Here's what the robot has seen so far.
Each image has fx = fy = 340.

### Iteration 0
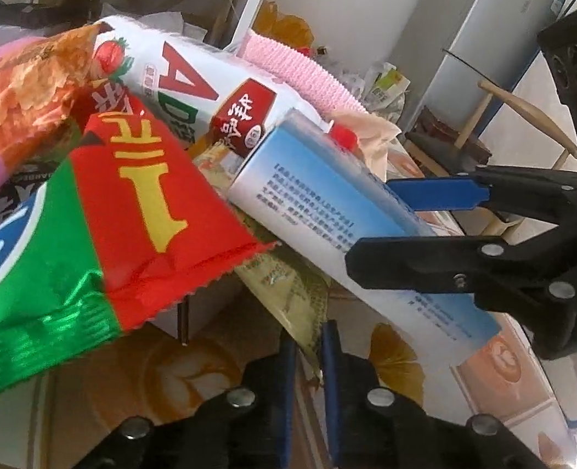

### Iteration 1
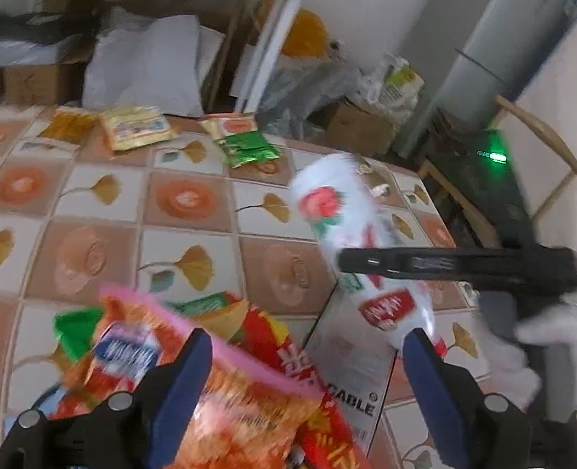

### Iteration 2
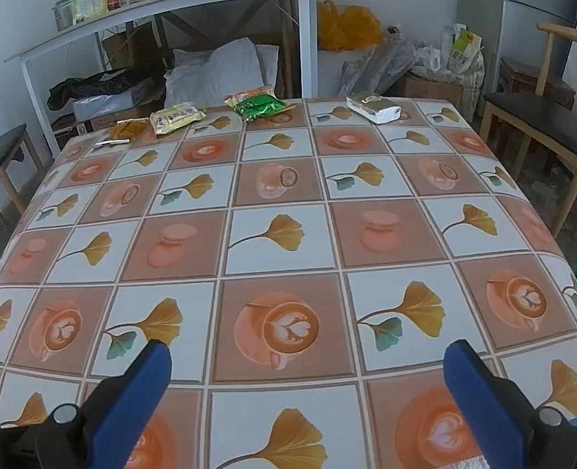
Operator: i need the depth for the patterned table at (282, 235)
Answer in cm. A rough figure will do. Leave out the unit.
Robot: 31
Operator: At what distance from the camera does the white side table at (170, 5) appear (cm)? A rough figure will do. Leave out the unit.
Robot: 81
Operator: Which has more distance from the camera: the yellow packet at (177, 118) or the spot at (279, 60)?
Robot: spot at (279, 60)
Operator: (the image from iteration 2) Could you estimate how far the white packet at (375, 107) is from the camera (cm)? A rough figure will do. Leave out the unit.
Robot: 49
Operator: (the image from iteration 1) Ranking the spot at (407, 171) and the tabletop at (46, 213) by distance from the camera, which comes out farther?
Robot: spot at (407, 171)
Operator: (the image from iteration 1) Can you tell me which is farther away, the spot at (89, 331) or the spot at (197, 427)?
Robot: spot at (89, 331)
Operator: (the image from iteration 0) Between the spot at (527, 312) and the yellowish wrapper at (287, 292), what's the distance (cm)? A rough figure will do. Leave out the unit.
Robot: 8
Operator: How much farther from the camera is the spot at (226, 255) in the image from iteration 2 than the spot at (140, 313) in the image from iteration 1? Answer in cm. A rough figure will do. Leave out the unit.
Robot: 11
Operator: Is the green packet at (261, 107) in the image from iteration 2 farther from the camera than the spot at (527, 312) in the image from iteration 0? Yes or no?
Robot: yes
